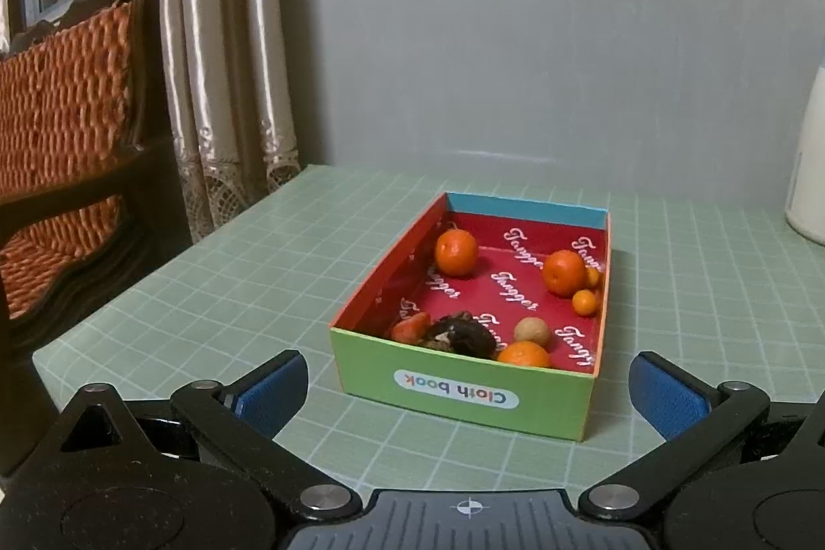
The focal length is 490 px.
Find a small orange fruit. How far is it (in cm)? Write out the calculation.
Position in the image: (520, 350)
Edges: (501, 351), (548, 355)
Apparent size = sqrt((548 - 501)^2 + (355 - 351)^2) = 47 px
Actual size ≈ 3.1 cm
Depth = focal length * actual size / apparent size = 490 * 3.1 / 47 = 32.3 cm
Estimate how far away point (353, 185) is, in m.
0.698
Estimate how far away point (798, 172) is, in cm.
52.7
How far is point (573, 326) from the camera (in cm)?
39.8
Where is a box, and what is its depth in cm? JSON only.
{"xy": [516, 231], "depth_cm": 50.6}
